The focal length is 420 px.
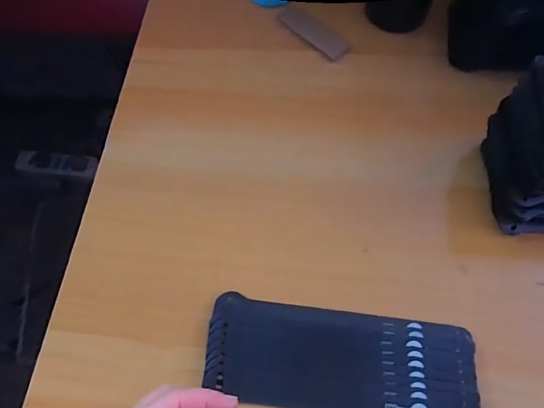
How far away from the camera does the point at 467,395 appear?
0.987 feet

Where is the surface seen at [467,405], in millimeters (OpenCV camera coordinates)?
(141, 145, 298)

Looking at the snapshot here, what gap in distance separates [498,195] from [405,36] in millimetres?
231

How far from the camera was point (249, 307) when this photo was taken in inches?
13.42

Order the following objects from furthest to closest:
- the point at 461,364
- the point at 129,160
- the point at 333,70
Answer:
the point at 333,70 → the point at 129,160 → the point at 461,364

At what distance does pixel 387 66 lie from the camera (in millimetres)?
460

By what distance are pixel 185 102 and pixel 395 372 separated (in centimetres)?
33.1

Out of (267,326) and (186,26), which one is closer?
(267,326)

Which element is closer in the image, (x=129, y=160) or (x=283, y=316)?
(x=283, y=316)

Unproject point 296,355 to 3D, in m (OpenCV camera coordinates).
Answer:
(0.019, 0.119, 0.328)

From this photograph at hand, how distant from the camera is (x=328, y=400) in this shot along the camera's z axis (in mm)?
311

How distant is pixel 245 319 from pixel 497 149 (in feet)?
0.835

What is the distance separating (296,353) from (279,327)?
0.024m

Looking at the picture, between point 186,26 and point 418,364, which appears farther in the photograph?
point 186,26

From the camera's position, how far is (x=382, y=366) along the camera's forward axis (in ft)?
1.025

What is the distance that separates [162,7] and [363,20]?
0.792 feet

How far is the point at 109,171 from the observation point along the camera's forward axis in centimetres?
40.9

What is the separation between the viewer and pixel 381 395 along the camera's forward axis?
30.5 cm

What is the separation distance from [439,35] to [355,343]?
36.0cm

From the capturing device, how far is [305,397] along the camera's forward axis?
0.314 metres

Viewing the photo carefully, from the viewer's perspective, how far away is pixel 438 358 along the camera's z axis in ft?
1.027

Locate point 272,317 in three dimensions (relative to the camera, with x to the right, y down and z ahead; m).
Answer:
(0.001, 0.092, 0.340)

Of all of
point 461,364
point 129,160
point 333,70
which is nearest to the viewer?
point 461,364
